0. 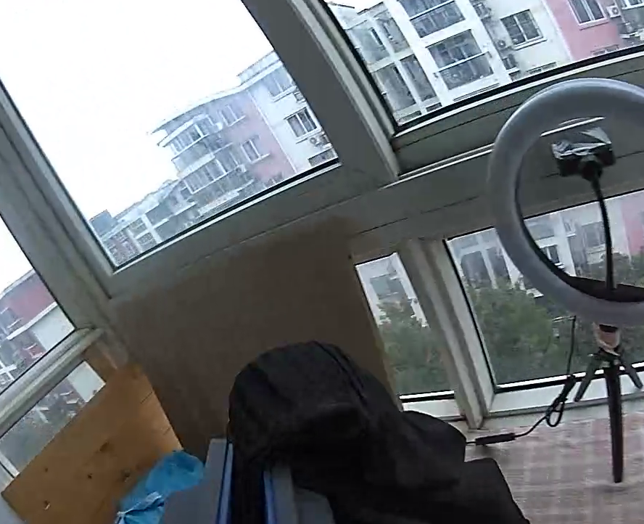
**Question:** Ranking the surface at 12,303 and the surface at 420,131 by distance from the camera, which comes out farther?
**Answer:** surface at 12,303

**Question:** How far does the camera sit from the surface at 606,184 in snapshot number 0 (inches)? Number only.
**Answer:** 12.4

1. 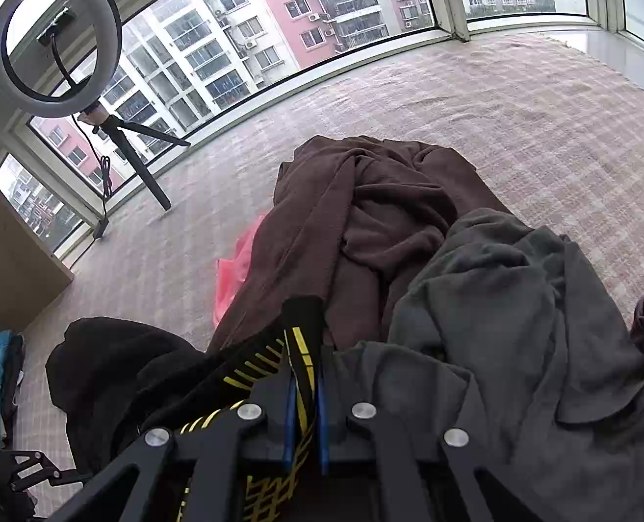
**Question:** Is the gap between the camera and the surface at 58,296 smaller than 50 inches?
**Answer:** Yes

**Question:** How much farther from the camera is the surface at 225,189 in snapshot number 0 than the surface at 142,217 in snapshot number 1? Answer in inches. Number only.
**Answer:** 4.5

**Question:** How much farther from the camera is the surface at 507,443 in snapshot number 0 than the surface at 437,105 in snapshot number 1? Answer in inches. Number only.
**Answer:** 5.5

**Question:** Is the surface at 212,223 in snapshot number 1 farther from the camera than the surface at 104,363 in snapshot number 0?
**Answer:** No

